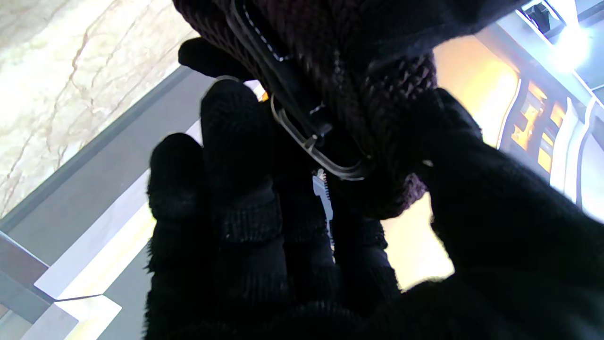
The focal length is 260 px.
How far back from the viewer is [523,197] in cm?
5.4

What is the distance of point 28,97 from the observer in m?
0.228

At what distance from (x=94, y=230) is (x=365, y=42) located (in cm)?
40.6

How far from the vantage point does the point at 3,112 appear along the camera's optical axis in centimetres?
21.7

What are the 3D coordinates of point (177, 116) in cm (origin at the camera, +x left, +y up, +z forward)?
(20.0, 8.5, 41.2)

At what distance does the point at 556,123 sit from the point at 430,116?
1.005m

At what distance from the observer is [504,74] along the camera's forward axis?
29.41 inches

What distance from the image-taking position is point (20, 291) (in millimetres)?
295

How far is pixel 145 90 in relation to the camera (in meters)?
0.395

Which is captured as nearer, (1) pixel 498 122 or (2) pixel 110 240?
(2) pixel 110 240

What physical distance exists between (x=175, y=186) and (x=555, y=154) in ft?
3.285

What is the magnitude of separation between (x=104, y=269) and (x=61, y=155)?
6.18 inches

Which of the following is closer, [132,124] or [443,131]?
[443,131]

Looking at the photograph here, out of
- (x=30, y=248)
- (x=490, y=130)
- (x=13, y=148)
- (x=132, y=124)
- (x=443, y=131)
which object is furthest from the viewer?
(x=490, y=130)

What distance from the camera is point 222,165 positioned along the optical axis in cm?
7.3

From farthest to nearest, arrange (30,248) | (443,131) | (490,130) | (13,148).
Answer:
(490,130) > (30,248) > (13,148) > (443,131)

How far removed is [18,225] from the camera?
31.5 cm

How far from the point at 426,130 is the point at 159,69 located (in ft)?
1.389

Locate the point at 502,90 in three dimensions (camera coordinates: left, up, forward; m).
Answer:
(-0.569, 0.225, 0.723)

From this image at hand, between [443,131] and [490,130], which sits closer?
[443,131]

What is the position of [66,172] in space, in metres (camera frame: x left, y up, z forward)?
(0.320, -0.003, 0.346)

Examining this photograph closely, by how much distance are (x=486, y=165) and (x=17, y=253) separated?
471 mm

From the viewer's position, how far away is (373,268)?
10.6 centimetres
